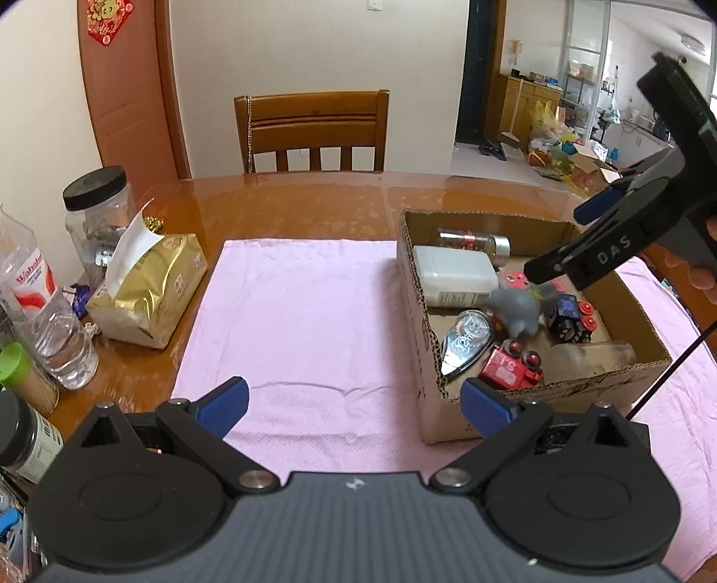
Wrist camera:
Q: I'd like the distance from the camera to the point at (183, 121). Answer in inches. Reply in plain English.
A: Seen from the camera, the point at (183, 121) lies at a depth of 68.4 in.
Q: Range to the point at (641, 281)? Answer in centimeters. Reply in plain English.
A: The camera is separated from the point at (641, 281) by 40.4 cm.
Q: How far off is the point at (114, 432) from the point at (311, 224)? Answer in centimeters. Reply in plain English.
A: From the point at (311, 224) to the point at (114, 432) it is 43.0 cm.
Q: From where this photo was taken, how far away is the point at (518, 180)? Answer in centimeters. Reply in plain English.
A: From the viewpoint of this photo, the point at (518, 180) is 259.7 cm away.
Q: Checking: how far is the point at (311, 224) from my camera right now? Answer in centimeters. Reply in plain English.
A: The distance from the camera to the point at (311, 224) is 47.4 cm.
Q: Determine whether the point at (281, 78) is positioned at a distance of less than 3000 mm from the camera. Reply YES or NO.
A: YES
